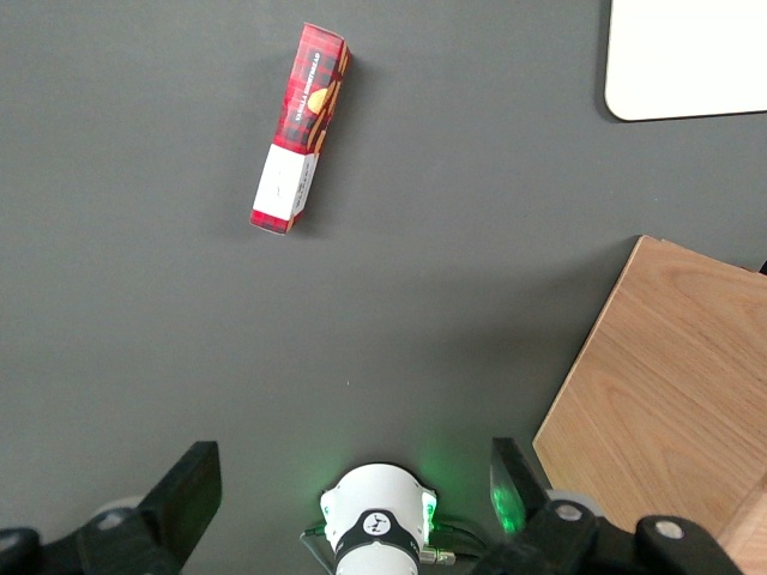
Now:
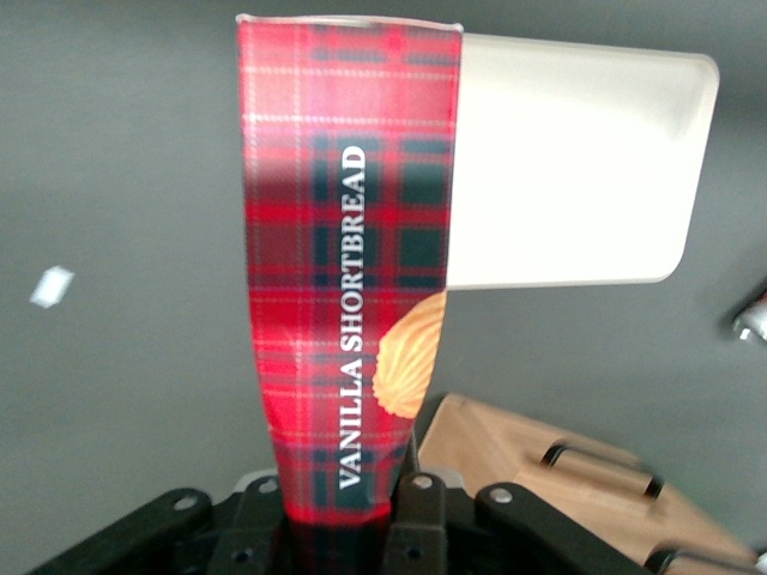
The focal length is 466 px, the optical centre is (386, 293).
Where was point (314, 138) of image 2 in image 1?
out of view
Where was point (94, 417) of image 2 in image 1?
[341, 244]
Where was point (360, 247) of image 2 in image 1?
out of view
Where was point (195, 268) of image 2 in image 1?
[426, 107]
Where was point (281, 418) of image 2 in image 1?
moved
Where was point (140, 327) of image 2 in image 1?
[380, 163]
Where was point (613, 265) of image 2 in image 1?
out of view
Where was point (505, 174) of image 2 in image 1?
out of view
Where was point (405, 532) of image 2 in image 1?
on the gripper
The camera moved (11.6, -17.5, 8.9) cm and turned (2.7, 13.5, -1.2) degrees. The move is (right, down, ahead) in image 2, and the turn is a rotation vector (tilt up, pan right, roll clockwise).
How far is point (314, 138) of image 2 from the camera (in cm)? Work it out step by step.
Match in image 1: out of view, so can't triangulate
Depth by eye ≈ 8.1 cm
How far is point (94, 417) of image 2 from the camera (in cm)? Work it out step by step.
Match in image 1: (341, 244)
Lens distortion: small
With the camera's turn undone = (341, 244) rotated by (-2.7, -13.5, 1.2) degrees = (227, 262)
Disparity in y = 262 − 417 = -155 px
Pixels from centre = 262 − 293 = -31 px
Depth = (focal length × move down − pixels from centre × move ahead) ÷ disparity = (466 × (-17.5) − (-31) × 8.9) ÷ (-155) = (-8155 − (-275.9)) ÷ (-155) = -7879.1 ÷ (-155) = 50.8 cm
